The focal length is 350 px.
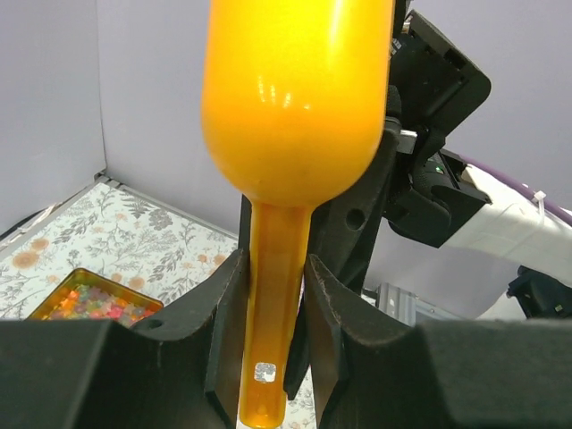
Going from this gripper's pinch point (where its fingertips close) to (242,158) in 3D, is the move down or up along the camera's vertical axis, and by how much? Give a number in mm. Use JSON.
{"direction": "up", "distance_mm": 35}

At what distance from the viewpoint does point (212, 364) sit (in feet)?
0.212

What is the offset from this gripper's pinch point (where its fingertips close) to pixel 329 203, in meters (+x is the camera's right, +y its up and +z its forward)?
(0.024, 0.024, 0.006)

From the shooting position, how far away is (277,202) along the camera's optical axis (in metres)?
0.114

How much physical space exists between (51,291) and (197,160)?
378mm

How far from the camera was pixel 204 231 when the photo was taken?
812 mm

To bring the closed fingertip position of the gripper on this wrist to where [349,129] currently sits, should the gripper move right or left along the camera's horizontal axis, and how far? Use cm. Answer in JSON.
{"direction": "right", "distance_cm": 2.1}

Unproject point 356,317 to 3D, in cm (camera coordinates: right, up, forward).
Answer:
(1.8, -2.3, 8.0)

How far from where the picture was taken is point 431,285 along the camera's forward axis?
816 millimetres

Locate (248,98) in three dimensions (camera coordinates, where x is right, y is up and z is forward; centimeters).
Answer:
(-0.8, 3.2, 9.4)

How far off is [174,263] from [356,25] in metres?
0.689

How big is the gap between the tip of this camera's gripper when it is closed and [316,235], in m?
0.023

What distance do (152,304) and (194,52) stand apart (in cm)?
46.1

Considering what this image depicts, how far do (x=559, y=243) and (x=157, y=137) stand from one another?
2.375 feet

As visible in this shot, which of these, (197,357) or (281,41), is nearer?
(197,357)

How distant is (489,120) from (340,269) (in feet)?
1.764

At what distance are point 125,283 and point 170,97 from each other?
14.87 inches

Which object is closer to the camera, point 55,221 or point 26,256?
point 26,256

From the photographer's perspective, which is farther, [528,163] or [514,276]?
[514,276]

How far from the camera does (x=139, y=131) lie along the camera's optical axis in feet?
2.555

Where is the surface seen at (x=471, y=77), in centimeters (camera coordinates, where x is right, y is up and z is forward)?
(11.4, 8.3, 20.6)

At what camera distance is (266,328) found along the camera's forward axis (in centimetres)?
13.3

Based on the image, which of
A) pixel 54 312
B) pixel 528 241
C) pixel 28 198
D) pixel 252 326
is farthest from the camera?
pixel 28 198

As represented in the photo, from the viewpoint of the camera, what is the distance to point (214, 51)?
101 millimetres

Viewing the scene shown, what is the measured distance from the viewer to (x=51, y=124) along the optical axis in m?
0.666

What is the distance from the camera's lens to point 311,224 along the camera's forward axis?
16.1cm

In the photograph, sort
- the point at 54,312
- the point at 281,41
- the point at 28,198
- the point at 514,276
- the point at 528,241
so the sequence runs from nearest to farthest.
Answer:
the point at 281,41 < the point at 528,241 < the point at 54,312 < the point at 28,198 < the point at 514,276
